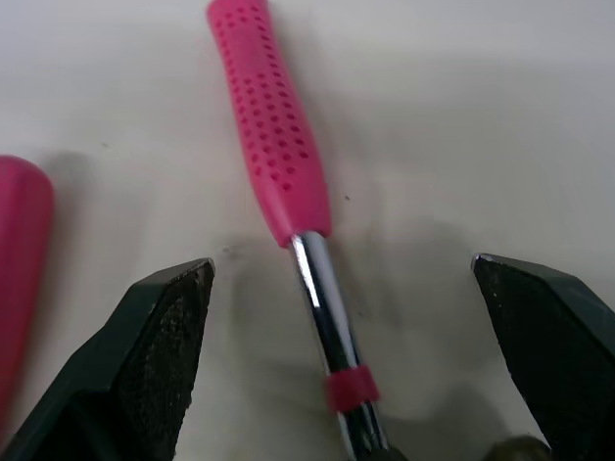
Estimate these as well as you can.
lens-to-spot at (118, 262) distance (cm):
11.0
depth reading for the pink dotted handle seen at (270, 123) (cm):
11.7
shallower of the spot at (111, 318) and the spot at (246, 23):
spot at (111, 318)
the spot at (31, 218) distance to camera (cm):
10.6
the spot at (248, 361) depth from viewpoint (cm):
9.6
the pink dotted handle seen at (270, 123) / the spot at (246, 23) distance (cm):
4.9
